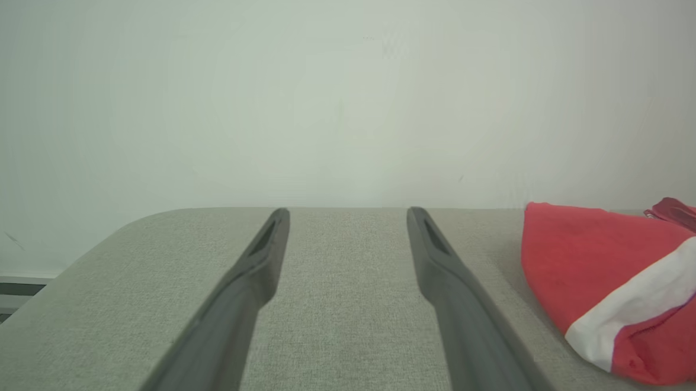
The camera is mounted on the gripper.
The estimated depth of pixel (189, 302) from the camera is 26.9 centimetres.
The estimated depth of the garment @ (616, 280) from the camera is 22.5 centimetres.
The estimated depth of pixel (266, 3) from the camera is 50.7 centimetres.
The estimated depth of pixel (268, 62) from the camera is 53.8 centimetres.
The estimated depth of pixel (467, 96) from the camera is 57.3 centimetres.
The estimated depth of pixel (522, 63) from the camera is 55.7 centimetres.
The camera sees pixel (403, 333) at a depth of 24.0 centimetres.
